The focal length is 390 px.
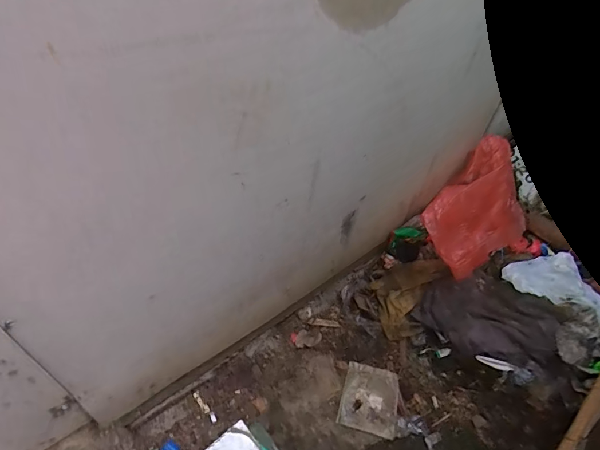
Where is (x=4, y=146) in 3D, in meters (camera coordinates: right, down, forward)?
(-0.270, -0.072, 0.356)

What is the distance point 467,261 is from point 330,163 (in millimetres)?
538

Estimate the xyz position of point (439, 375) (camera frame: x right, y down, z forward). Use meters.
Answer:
(0.369, 0.397, 1.024)

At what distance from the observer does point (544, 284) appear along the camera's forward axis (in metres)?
1.040

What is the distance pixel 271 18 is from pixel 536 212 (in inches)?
42.21

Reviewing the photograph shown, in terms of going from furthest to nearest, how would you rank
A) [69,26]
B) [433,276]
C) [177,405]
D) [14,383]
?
[433,276] > [177,405] > [14,383] > [69,26]

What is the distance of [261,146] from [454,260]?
690 millimetres

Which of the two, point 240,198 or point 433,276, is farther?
point 433,276

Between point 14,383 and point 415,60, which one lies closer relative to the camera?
point 14,383

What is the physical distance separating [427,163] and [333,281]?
16.52 inches

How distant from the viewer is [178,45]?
0.404m

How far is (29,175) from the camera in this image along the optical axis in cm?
38.4

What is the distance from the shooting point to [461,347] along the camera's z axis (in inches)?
38.49

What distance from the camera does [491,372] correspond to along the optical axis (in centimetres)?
100.3

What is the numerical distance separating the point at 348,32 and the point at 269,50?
0.146 m

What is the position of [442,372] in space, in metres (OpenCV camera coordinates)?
(0.377, 0.390, 1.027)

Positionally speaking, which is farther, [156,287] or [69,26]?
[156,287]

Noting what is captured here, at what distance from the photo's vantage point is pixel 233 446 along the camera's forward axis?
50.5 cm

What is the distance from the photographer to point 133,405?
2.646 feet

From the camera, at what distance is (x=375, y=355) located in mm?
1066

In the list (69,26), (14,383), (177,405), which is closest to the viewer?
(69,26)

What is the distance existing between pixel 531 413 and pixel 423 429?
26.8 cm

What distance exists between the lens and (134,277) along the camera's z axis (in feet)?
1.891
